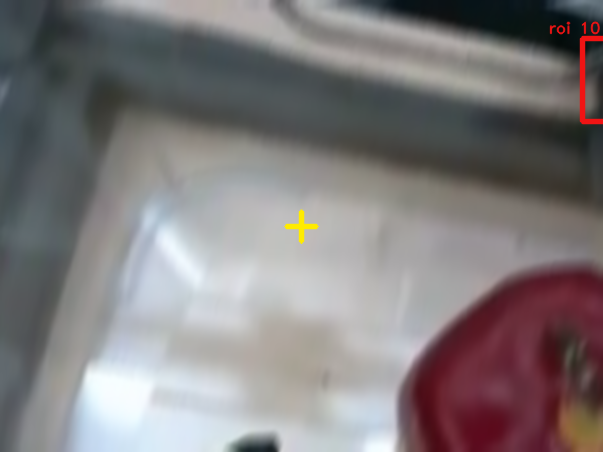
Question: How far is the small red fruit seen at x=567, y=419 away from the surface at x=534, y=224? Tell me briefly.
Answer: Around 10.3 cm, point to point.

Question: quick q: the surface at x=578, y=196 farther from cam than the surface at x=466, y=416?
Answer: Yes

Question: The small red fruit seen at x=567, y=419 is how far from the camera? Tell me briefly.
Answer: I'd estimate 14.6 cm.

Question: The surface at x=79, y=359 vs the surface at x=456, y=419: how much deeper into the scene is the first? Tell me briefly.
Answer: The surface at x=79, y=359 sits 9.1 cm further back.

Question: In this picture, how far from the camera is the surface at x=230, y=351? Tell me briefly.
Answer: I'd estimate 23.7 cm.

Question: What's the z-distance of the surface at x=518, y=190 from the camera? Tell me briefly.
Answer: Around 24.3 cm.

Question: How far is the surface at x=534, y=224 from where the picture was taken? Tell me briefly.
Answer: 24.0 cm or so.

